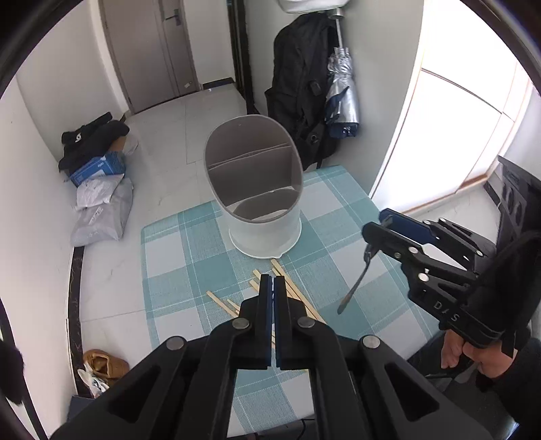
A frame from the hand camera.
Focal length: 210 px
> Which has the lower depth value, the surface at (231, 185) or the surface at (340, 243)?
the surface at (231, 185)
> Compute the depth of the surface at (171, 239) in camera coordinates. Give it in mm.
343 mm
> Is it the surface at (321, 81) or the surface at (428, 181) that's closer to the camera?
the surface at (321, 81)
> Along the viewing direction, how far away is the surface at (245, 56), in mm?
662 mm
> In this picture, how far from the camera is the surface at (106, 308), in mm?
656 mm
